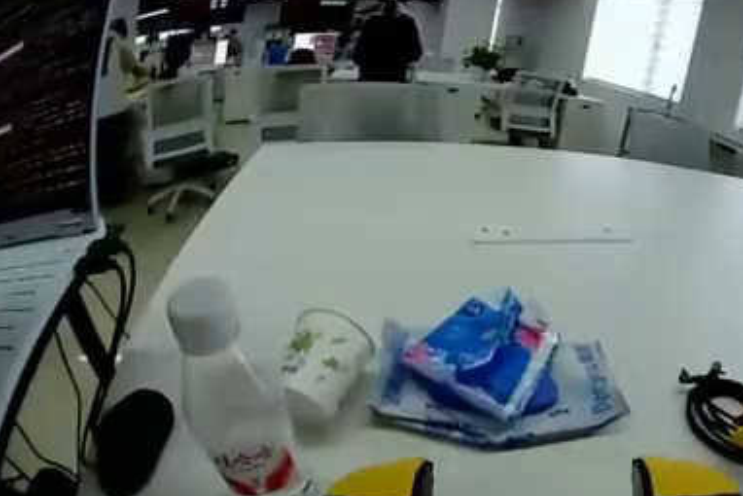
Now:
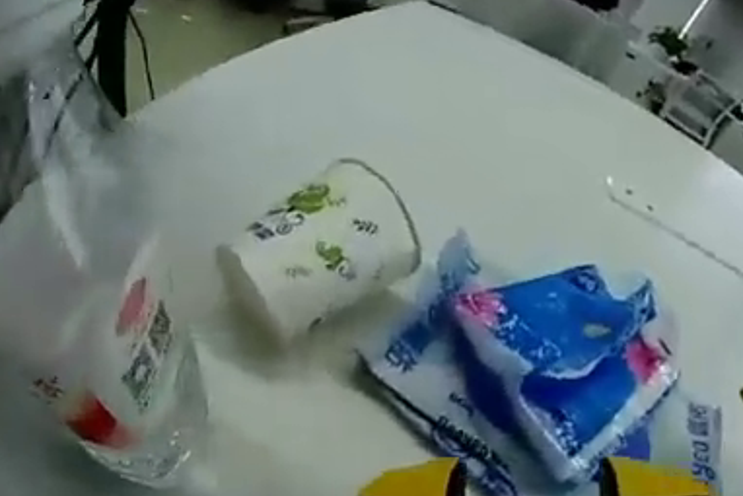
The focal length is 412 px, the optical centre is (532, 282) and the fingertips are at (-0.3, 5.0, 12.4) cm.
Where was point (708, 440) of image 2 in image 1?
[596, 362]
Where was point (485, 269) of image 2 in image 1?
[411, 332]
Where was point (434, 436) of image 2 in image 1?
[429, 429]
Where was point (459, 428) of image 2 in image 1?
[439, 419]
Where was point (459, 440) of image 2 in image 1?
[442, 424]
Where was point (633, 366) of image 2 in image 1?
[524, 343]
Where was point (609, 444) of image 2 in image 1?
[527, 389]
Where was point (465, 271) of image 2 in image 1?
[401, 339]
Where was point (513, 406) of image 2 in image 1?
[460, 394]
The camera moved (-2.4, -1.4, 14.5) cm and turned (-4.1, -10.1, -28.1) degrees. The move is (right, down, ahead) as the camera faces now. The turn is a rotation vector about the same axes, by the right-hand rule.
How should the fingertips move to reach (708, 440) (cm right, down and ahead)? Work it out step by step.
Match in image 1: (596, 362)
Lens distortion: too large to triangulate
Depth: about 23.0 cm
Right of the camera: about 11.2 cm
Down from the camera: about 10.0 cm
Offset = (right, down, depth) - fingertips = (11.2, 10.0, 23.0) - (-0.3, 5.0, 12.4) = (11.5, 5.0, 10.6) cm
Would the fingertips close on that exact spot? no
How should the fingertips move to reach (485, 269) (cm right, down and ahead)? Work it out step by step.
Match in image 1: (411, 332)
Lens distortion: small
With the camera's turn undone = (411, 332) rotated by (4.1, 10.1, 28.1) degrees = (482, 259)
Parallax in y = 259 - 269 = -10 px
Pixels from centre = 259 - 282 = -23 px
Depth = (focal length * move down - pixels from centre * move ahead) / parallax = (412 * (-1.4) - (-23) * 14.5) / (-10) = (-576.8 - (-333.5)) / (-10) = -243.3 / (-10) = 24.3 cm
Right of the camera = (x - centre x) * depth / focal length = (485 - 532) * 24.3 / 412 = -2.8 cm
Down from the camera = (y - centre y) * depth / focal length = (269 - 282) * 24.3 / 412 = -0.8 cm
Offset = (right, down, depth) - fingertips = (-2.8, -0.8, 24.3) - (-0.3, 5.0, 12.4) = (-2.5, -5.8, 11.9) cm
Would the fingertips close on that exact spot? no
